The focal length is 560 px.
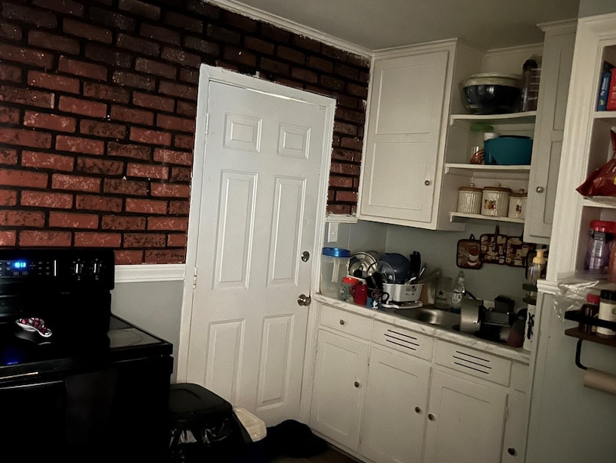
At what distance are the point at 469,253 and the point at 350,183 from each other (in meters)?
0.82

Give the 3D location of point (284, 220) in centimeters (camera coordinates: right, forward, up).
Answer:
(-13, 316, 6)

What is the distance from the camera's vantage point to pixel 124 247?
2543 millimetres

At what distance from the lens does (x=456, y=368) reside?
265 centimetres

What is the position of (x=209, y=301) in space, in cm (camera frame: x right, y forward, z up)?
(-50, 291, -36)

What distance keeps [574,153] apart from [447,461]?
1596 millimetres

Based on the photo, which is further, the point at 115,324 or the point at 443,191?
the point at 443,191

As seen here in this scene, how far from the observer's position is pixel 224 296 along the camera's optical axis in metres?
2.97

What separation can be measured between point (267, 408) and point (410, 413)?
0.84 meters

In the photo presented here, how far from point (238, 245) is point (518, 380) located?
150cm

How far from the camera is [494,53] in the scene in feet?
10.3

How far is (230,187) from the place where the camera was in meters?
2.91

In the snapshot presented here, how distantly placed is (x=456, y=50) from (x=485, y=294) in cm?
137

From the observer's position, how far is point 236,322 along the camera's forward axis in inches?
120

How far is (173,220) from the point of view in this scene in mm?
2696

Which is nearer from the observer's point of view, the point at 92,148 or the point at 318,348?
the point at 92,148

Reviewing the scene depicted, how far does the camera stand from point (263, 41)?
2929 mm

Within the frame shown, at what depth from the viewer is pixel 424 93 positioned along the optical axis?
3154mm

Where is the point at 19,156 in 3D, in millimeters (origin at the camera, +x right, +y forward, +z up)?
(-1127, 2220, 291)

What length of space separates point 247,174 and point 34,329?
1345 millimetres

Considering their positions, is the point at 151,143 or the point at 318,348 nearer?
the point at 151,143
